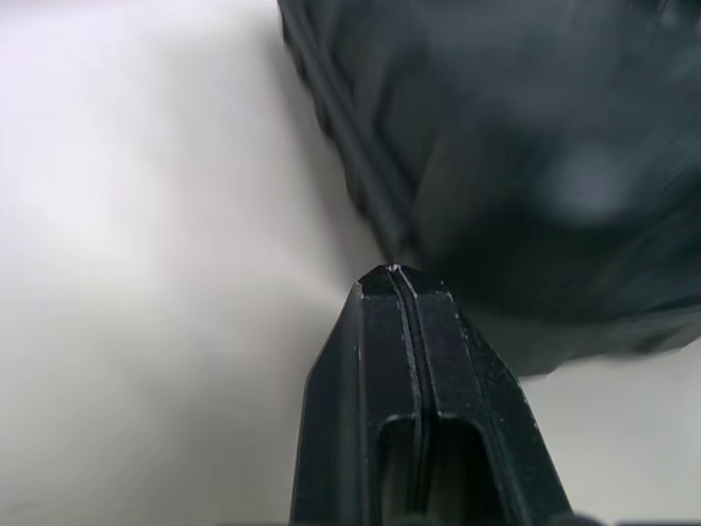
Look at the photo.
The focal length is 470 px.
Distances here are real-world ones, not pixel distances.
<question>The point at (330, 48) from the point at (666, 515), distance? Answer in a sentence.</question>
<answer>The estimated distance from the point at (666, 515) to the point at (330, 48) is 166 millimeters.</answer>
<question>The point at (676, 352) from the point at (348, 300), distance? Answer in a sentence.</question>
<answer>The estimated distance from the point at (348, 300) to the point at (676, 352) is 111 millimeters.</answer>
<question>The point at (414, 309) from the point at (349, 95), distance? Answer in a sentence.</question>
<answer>The estimated distance from the point at (349, 95) to the point at (414, 309) is 102 millimeters.</answer>
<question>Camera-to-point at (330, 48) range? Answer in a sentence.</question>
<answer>Along the camera's viewing axis, the point at (330, 48) is 168 millimeters out.</answer>
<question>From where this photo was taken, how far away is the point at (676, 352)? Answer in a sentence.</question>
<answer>In camera coordinates, the point at (676, 352) has a depth of 134 millimeters.</answer>
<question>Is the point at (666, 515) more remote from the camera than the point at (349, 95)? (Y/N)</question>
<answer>N</answer>
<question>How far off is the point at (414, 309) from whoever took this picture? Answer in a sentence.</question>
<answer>The image puts the point at (414, 309) at a depth of 72 millimeters.</answer>
